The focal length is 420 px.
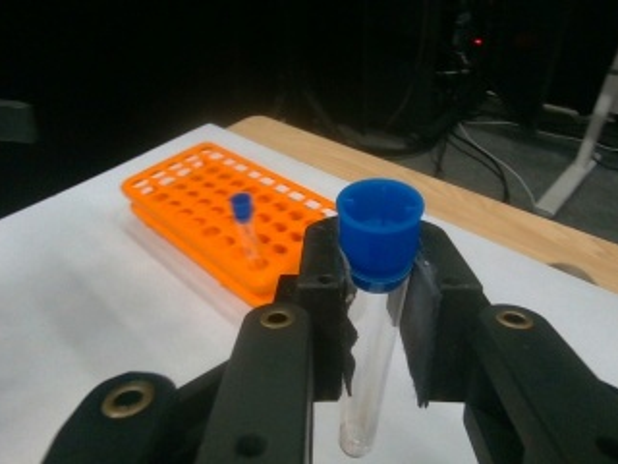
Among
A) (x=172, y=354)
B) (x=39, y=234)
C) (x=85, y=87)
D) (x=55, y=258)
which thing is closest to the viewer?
(x=172, y=354)

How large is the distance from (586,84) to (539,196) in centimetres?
72.0

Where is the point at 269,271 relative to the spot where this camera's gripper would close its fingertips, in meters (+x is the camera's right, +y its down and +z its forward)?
(-0.046, 0.024, 0.234)

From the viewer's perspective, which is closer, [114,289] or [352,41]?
[114,289]

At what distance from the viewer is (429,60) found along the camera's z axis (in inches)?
59.06

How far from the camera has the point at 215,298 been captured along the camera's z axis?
39.3 cm

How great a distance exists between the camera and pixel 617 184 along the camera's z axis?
57.77 inches

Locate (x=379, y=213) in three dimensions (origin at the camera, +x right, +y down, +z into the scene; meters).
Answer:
(0.013, -0.003, 0.077)

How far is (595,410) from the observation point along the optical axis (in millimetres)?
46

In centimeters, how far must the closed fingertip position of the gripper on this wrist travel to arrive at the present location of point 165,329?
30.2

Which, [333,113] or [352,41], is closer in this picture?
[352,41]

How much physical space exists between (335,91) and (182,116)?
0.595 meters

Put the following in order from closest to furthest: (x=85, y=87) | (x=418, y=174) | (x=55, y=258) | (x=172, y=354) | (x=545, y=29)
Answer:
(x=172, y=354) → (x=55, y=258) → (x=418, y=174) → (x=85, y=87) → (x=545, y=29)

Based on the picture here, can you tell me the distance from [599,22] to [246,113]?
1.462 meters

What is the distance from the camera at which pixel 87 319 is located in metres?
0.386

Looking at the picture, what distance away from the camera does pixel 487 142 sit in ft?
5.871

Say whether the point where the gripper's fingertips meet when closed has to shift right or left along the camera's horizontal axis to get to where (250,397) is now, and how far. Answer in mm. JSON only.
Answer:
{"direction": "left", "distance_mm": 21}

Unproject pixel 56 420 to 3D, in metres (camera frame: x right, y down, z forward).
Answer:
(-0.185, 0.138, 0.314)

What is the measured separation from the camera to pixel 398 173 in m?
0.563

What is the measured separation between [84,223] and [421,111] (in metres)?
1.372

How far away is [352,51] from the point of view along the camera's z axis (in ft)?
4.893

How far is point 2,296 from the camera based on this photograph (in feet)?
1.370

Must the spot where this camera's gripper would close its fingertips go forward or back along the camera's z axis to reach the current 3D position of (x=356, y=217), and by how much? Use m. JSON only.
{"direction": "back", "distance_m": 0.035}

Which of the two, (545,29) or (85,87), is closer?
(85,87)

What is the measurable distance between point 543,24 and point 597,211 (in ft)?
2.218

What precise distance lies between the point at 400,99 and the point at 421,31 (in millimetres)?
247

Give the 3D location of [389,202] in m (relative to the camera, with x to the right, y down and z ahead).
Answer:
(0.015, -0.005, 0.076)
